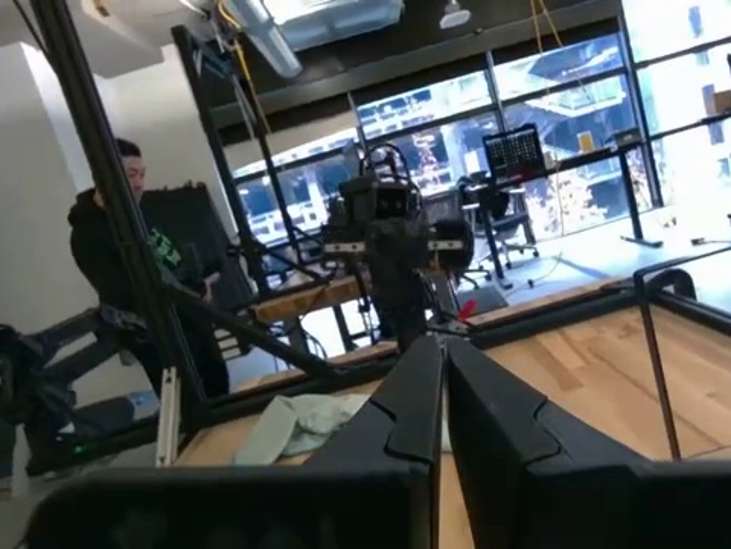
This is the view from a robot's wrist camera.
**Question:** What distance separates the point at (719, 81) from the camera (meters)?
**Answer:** Maybe 3.798 meters.

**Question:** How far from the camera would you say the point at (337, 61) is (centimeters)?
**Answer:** About 429.0 centimeters.

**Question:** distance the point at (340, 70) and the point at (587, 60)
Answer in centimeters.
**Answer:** I get 212.3 centimeters.

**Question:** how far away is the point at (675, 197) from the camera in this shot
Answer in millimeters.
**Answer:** Around 4001 millimeters.

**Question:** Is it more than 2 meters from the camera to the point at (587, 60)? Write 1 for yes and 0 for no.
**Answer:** 1

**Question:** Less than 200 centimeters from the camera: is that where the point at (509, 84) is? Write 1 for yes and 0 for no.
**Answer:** 0

